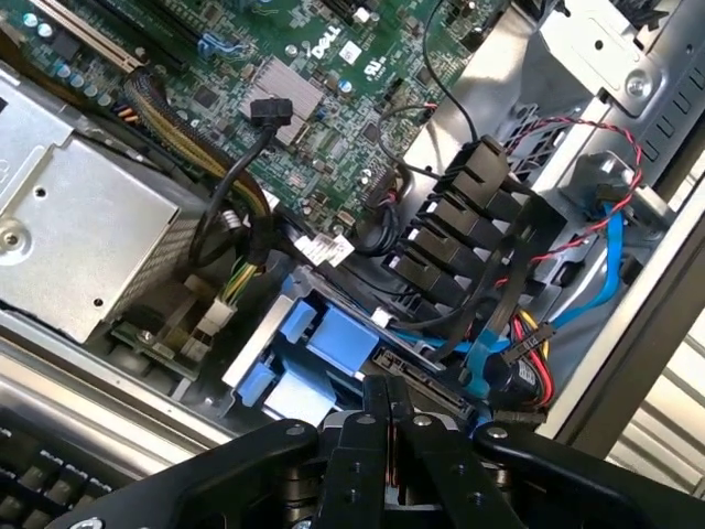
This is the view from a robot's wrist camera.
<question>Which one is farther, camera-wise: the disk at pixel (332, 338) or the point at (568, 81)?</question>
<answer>The point at (568, 81).</answer>
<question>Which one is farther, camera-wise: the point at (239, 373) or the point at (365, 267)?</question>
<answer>The point at (365, 267).</answer>
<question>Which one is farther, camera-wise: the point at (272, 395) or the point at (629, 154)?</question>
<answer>The point at (629, 154).</answer>
